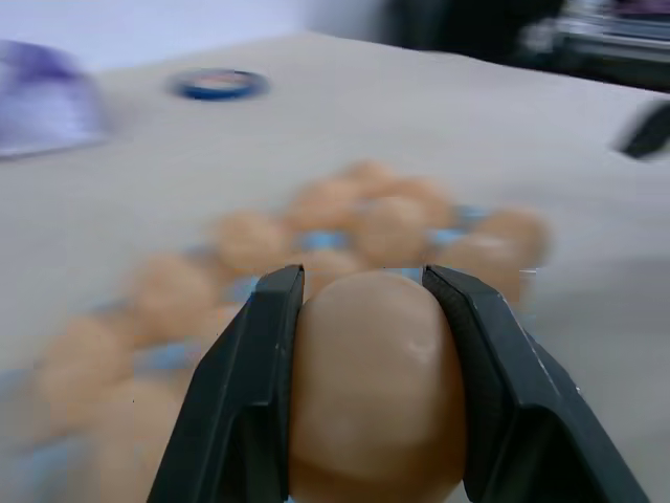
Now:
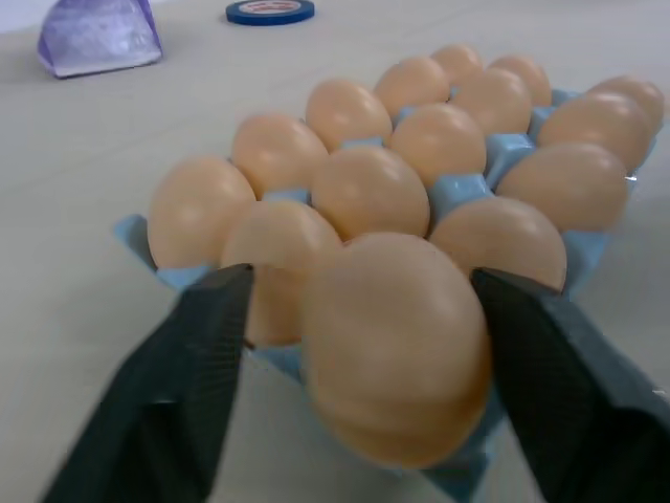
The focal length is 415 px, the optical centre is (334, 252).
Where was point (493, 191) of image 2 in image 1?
hidden
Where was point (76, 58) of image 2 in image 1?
[8, 139]
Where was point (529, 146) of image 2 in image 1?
hidden
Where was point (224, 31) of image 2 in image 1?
[171, 105]
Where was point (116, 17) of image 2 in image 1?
[53, 100]
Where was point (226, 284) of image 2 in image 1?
on the gripper
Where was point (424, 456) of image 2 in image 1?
out of view
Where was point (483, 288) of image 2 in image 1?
on the gripper
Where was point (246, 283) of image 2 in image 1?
on the gripper
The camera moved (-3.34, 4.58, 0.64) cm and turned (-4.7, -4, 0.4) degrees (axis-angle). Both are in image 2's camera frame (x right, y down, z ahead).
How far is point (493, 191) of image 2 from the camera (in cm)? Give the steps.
In image 1: hidden, so can't triangulate
Estimated depth ≈ 16.0 cm
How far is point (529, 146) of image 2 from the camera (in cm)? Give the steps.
In image 1: hidden, so can't triangulate
Estimated depth ≈ 16.8 cm
